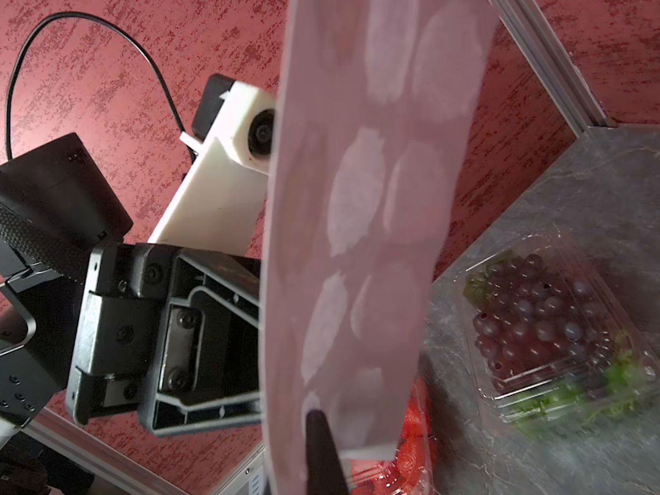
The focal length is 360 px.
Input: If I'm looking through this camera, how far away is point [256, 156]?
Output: Somewhere near 163 mm.
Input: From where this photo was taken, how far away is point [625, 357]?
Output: 337 mm or so.
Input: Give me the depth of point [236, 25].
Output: Depth: 509 mm.
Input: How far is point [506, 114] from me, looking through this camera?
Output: Roughly 637 mm from the viewpoint.
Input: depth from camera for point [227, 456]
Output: Approximately 747 mm.
